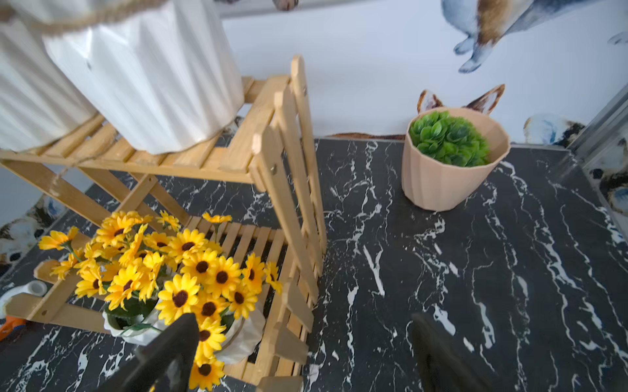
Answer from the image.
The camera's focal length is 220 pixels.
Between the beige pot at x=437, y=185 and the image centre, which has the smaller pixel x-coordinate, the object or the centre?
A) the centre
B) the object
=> A
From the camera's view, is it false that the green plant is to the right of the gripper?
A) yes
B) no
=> B
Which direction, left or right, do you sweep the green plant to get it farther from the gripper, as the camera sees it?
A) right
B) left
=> A
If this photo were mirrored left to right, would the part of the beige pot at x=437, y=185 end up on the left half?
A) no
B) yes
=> B
